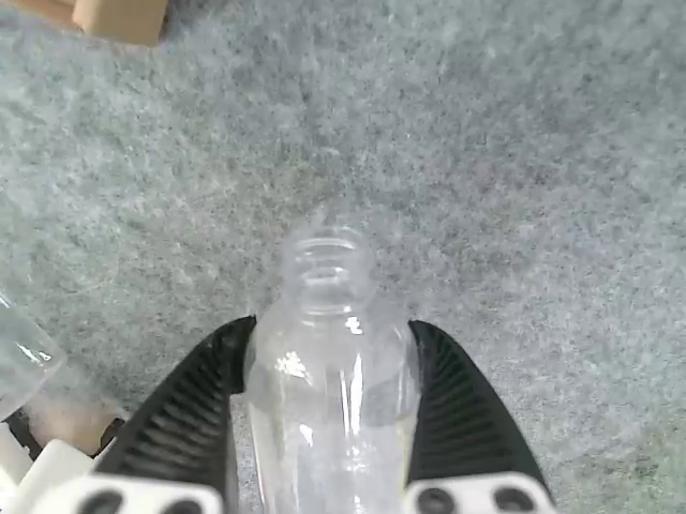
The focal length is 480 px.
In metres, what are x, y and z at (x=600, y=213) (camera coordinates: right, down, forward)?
(0.099, -0.018, 0.194)

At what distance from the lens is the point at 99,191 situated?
18.1 cm

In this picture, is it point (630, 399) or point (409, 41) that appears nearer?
point (409, 41)

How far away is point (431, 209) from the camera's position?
0.624 feet

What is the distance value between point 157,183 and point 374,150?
82mm

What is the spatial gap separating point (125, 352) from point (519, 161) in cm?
17.8

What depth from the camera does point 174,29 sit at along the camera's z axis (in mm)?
164

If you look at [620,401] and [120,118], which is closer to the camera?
[120,118]

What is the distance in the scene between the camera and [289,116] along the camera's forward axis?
175 millimetres

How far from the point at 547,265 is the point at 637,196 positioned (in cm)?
4.3

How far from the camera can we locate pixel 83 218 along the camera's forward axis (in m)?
0.184

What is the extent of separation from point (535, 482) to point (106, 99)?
175 mm

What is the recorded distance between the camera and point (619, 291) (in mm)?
207

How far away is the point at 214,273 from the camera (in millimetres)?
195

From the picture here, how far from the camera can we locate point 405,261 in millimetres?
197

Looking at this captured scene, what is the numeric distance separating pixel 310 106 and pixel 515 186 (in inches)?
3.31

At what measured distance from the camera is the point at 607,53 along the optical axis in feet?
0.565

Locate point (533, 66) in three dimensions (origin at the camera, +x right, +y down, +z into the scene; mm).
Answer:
(64, -68, 173)

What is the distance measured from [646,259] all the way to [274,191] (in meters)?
0.156

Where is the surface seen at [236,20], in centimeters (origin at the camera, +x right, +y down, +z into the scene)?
(-4.0, -8.0, 16.4)
